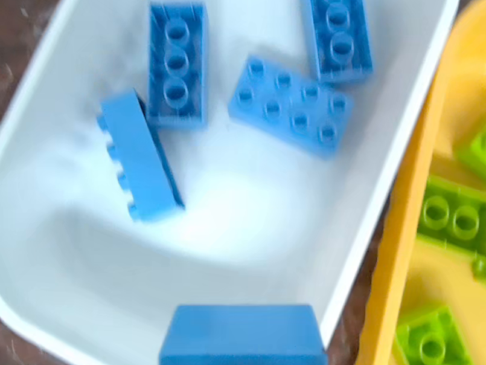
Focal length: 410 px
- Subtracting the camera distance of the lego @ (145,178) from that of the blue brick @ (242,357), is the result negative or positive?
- negative
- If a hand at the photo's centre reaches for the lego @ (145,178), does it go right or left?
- left
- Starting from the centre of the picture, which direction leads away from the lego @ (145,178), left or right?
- right
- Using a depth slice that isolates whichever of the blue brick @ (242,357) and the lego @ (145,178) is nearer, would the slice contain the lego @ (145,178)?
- no
